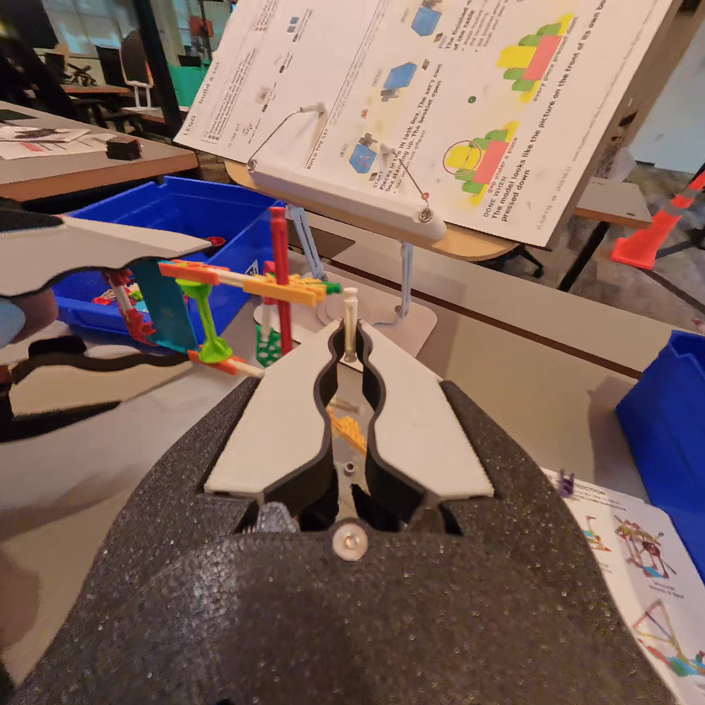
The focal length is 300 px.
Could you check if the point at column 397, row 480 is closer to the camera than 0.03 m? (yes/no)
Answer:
no
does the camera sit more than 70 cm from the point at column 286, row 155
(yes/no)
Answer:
no
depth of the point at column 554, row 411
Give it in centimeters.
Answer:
32.4
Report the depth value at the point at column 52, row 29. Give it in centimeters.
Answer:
390.2
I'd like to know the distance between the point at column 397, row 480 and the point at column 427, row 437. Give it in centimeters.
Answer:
1.4
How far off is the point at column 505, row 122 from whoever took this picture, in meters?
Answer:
0.236
